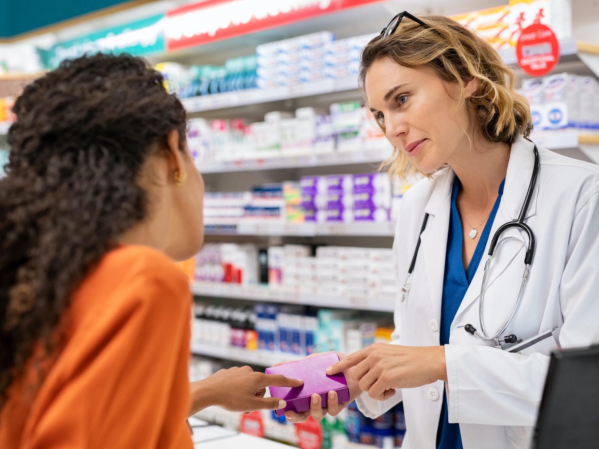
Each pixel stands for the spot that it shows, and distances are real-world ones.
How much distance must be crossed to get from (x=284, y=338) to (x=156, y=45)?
8.13 ft

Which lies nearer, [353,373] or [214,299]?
[353,373]

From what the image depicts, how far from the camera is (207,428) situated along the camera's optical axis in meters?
2.10

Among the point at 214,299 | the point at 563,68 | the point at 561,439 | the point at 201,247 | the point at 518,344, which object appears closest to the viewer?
the point at 561,439

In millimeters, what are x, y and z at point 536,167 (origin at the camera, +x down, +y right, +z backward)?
(-162, 671, -1622)

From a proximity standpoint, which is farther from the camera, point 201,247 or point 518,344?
point 518,344

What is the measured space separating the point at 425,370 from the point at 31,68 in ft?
17.5

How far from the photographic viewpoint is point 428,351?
1459 mm

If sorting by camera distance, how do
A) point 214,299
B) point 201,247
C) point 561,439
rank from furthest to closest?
point 214,299
point 201,247
point 561,439

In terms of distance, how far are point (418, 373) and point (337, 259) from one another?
195 cm

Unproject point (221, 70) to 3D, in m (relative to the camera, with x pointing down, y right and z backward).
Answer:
(-1.06, -0.54, -3.97)

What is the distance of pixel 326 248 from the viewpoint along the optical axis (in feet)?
11.3

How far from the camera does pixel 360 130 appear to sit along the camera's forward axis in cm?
323

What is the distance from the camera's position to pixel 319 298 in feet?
11.0

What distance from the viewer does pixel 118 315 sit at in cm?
74

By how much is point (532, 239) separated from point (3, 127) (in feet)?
16.7

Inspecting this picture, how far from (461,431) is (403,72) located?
3.33ft

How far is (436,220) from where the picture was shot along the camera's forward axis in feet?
6.01

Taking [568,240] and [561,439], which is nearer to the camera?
[561,439]

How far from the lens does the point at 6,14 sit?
587 centimetres

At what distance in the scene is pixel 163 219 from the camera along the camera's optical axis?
0.99 meters

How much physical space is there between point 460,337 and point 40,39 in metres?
5.57

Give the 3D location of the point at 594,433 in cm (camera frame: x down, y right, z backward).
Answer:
(25, 35, -69)
